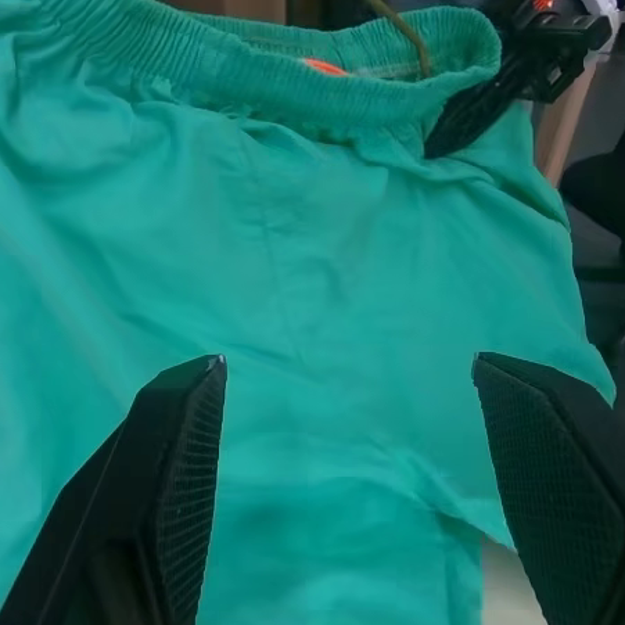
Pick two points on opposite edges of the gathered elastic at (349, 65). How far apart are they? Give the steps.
True size: about 18.4 cm
Edge pixels: (81, 51), (494, 74)
Apparent size = sqrt((494 - 81)^2 + (74 - 51)^2) = 414 px
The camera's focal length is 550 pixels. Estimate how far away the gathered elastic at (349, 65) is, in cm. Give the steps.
Depth = focal length * true size / apparent size = 550 * 18.4 / 414 = 24.4 cm
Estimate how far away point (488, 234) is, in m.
0.28
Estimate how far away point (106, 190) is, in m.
0.21
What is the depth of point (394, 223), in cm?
27.2
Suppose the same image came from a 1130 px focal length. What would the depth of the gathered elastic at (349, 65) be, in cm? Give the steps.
Depth = focal length * true size / apparent size = 1130 * 18.4 / 414 = 50.2 cm
